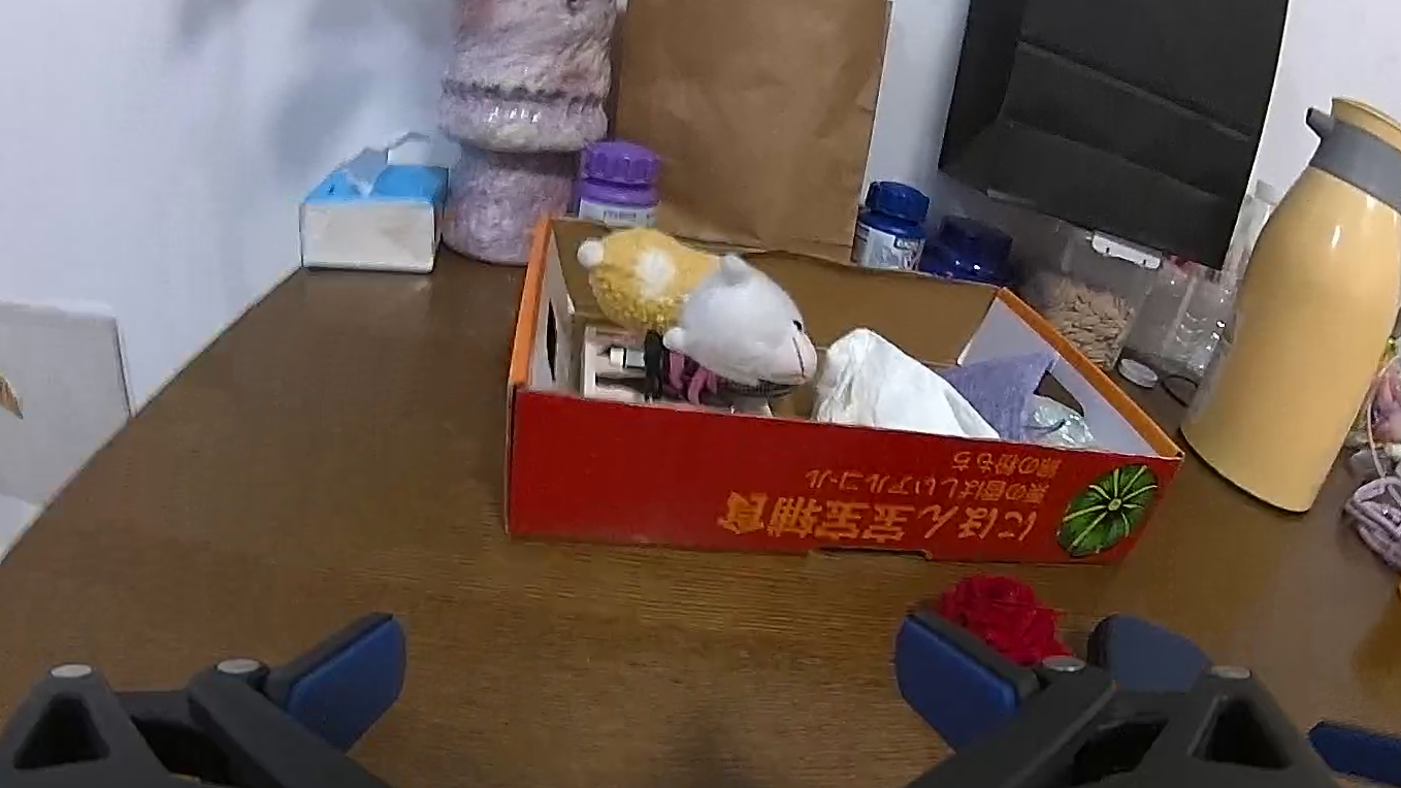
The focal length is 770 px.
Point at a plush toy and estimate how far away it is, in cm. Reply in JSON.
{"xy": [643, 273], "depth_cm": 37.8}
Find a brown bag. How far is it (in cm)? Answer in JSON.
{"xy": [751, 64], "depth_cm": 53.9}
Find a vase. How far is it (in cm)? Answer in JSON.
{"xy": [528, 83], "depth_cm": 50.1}
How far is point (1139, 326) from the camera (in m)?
0.694
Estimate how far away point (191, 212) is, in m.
0.683
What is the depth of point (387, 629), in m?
0.126
